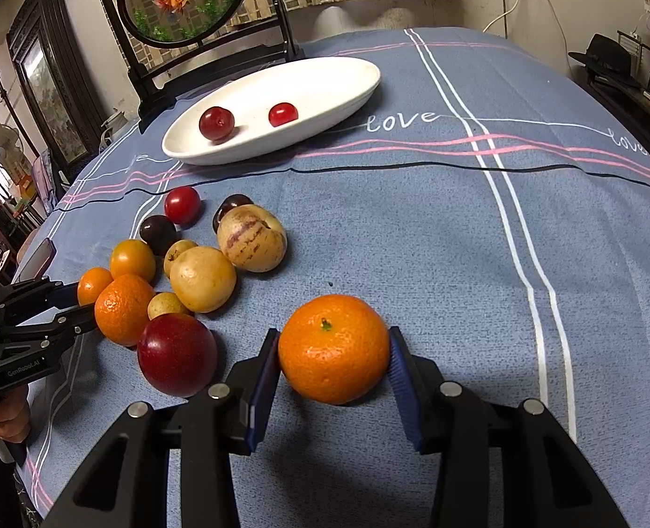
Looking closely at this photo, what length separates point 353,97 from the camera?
0.21m

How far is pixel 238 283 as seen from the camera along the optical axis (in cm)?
16.3

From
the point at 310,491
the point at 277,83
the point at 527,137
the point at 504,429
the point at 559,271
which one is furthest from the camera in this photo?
the point at 277,83

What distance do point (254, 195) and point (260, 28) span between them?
420 millimetres

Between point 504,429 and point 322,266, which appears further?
point 322,266

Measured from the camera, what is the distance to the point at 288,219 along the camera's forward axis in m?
0.19

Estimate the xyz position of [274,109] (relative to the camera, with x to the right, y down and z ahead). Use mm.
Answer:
(-48, -143, 238)

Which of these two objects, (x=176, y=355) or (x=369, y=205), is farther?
(x=369, y=205)

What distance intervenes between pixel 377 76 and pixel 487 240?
0.657ft

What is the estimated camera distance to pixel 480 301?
0.388ft

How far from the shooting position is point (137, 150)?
392 millimetres

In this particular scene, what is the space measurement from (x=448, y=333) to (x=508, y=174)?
12.0 centimetres

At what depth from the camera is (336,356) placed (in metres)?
0.09

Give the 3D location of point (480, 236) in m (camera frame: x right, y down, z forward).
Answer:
(0.085, -0.015, 0.141)

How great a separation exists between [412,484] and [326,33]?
1.25m

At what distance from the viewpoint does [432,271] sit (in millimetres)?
135

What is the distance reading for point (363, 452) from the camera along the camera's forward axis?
0.317 ft

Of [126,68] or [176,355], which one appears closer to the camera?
[176,355]

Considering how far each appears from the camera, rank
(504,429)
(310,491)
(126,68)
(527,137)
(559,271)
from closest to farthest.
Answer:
(504,429)
(310,491)
(559,271)
(527,137)
(126,68)

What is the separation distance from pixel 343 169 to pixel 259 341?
0.13 m

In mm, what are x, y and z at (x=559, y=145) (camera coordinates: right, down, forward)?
(186, -96, 158)

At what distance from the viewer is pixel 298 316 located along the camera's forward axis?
0.357ft

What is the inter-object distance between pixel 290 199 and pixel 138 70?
586 millimetres
